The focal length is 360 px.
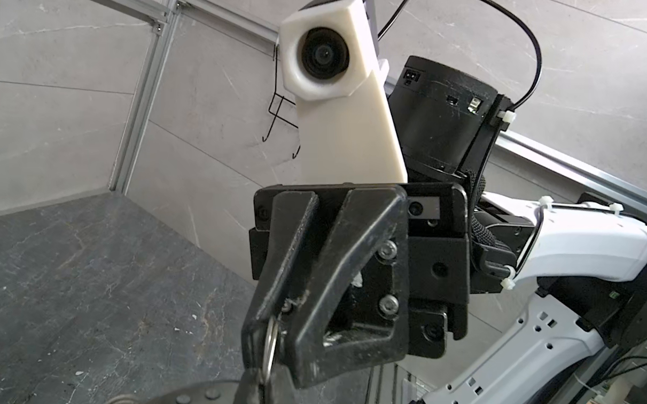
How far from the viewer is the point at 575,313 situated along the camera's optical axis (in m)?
0.427

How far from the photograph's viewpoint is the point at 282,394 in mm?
84

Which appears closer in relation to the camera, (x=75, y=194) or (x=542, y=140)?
(x=542, y=140)

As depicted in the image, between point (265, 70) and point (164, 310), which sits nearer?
point (164, 310)

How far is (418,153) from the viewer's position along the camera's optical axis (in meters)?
0.223

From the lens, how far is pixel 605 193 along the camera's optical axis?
0.650m

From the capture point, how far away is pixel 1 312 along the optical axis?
429 mm

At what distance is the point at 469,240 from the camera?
0.546ft

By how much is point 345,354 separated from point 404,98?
158mm

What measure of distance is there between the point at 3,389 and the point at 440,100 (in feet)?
1.706

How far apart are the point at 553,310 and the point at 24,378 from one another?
60.7 centimetres

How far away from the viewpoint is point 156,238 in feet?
2.458

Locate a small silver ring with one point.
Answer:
(270, 349)

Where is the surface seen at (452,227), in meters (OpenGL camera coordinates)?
(0.053, -0.010, -0.164)

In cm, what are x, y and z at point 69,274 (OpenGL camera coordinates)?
(-42.3, -11.3, -54.1)

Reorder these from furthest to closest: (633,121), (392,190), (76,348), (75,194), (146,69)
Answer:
1. (146,69)
2. (75,194)
3. (633,121)
4. (76,348)
5. (392,190)

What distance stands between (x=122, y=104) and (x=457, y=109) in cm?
79.6

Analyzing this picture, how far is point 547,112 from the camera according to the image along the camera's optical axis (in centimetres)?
66.7
